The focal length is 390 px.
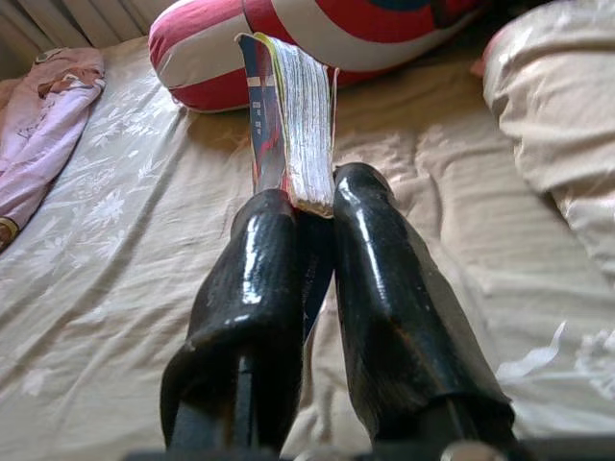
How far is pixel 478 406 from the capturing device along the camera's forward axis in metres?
0.065

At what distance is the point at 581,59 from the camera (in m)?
0.373

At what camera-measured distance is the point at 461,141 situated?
1.620ft

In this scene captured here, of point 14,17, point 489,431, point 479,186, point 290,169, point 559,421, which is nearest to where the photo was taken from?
point 489,431

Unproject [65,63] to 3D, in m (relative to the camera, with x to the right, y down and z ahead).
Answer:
(-0.704, -0.484, 1.118)

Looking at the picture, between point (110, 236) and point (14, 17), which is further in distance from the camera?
point (14, 17)

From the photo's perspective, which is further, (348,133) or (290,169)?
(348,133)

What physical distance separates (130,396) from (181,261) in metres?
0.171

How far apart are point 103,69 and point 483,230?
3.874 ft

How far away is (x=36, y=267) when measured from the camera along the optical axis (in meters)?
0.595

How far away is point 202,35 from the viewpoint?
0.620 m

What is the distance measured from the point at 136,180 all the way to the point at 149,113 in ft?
0.817

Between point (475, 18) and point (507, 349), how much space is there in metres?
0.523

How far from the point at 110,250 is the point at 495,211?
0.523 m

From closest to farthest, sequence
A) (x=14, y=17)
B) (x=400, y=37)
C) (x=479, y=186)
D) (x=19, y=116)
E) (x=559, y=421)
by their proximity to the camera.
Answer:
(x=559, y=421), (x=479, y=186), (x=400, y=37), (x=19, y=116), (x=14, y=17)

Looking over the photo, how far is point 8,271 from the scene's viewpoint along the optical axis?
60.9 cm

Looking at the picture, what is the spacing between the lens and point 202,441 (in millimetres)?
61

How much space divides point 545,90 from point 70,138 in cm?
90.1

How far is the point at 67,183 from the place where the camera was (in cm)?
75.7

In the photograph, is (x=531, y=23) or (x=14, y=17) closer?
(x=531, y=23)

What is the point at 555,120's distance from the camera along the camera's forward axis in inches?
14.27

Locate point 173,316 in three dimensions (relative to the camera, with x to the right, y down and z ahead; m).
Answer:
(-0.153, 0.103, 0.442)

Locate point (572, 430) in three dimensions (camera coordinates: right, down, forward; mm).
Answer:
(182, 138, 258)
